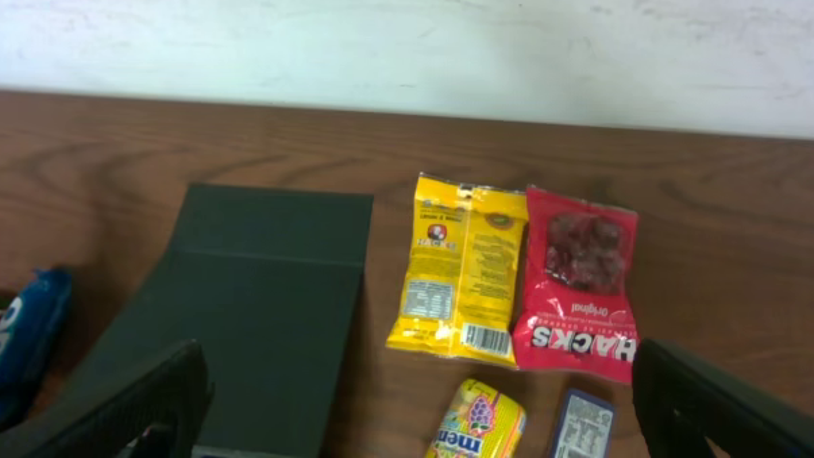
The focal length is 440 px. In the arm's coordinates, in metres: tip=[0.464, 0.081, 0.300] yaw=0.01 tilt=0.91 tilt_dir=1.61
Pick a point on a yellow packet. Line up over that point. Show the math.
Yellow packet: at (451, 323)
Where the gripper would land: (425, 424)
Gap right in the image ≈ 0.023 m
Gap up in the image ≈ 0.077 m
Image right, in the arm's axes = (cos(yaw), sin(yaw)) = (cos(0.01), sin(0.01)) = (1.000, 0.010)
Image up, in the arm's axes = (-sin(yaw), cos(yaw)) = (-0.010, 1.000)
Move = gap right · image right + gap up · image up = 0.023 · (1.000, 0.010) + 0.077 · (-0.010, 1.000) = (0.022, 0.077) m
New position = tip + move = (0.464, 0.081) + (0.022, 0.077) = (0.486, 0.158) m
Distance to move = √(0.022² + 0.077²) = 0.080 m
Lined up before moving (within 0.02 m)? 0.080 ≥ 0.02, so no
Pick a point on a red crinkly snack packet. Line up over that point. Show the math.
Red crinkly snack packet: at (574, 334)
Where the gripper would land: (425, 424)
Gap right in the image ≈ 0.128 m
Gap up in the image ≈ 0.070 m
Image right, in the arm's axes = (cos(yaw), sin(yaw)) = (cos(0.01), sin(0.01)) = (1.000, 0.010)
Image up, in the arm's axes = (-sin(yaw), cos(yaw)) = (-0.010, 1.000)
Move = gap right · image right + gap up · image up = 0.128 · (1.000, 0.010) + 0.070 · (-0.010, 1.000) = (0.127, 0.071) m
New position = tip + move = (0.464, 0.081) + (0.127, 0.071) = (0.591, 0.152) m
Distance to move = √(0.127² + 0.071²) = 0.145 m
Lined up before moving (within 0.02 m)? 0.145 ≥ 0.02, so no
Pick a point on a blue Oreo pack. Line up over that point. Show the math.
Blue Oreo pack: at (19, 345)
Where the gripper would land: (425, 424)
Gap right in the image ≈ -0.342 m
Gap up in the image ≈ 0.054 m
Image right, in the arm's axes = (cos(yaw), sin(yaw)) = (cos(0.01), sin(0.01)) = (1.000, 0.010)
Image up, in the arm's axes = (-sin(yaw), cos(yaw)) = (-0.010, 1.000)
Move = gap right · image right + gap up · image up = -0.342 · (1.000, 0.010) + 0.054 · (-0.010, 1.000) = (-0.343, 0.051) m
New position = tip + move = (0.464, 0.081) + (-0.343, 0.051) = (0.121, 0.132) m
Distance to move = √((-0.343)² + 0.051²) = 0.347 m
Lined up before moving (within 0.02 m)? 0.347 ≥ 0.02, so no
